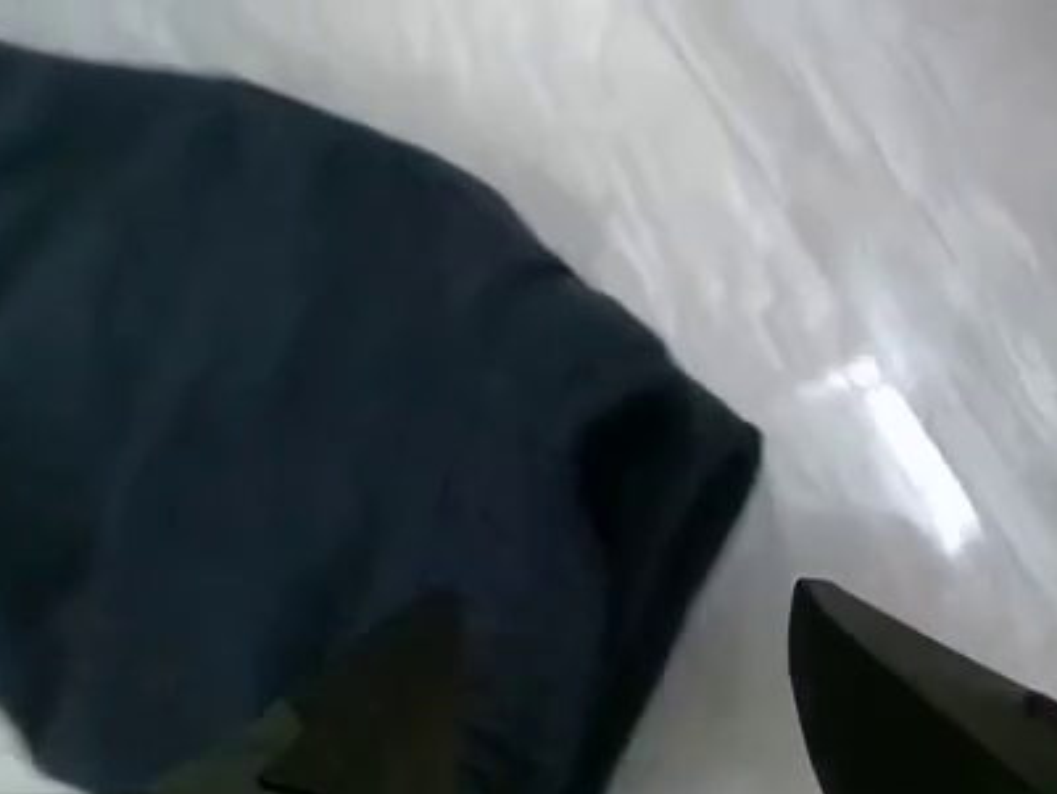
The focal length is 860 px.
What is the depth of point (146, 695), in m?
0.187
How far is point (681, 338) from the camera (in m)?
0.179
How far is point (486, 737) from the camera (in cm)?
16.1
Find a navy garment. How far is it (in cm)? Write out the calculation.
Pixel: (249, 404)
Endpoints: (41, 764), (317, 113)
Size in pixels = √((317 - 41)² + (764 - 113)²) = 707 px
True size ≈ 16.5 cm
Distance = focal length · true size / size in pixels = 860 · 16.5 / 707 = 20.1 cm
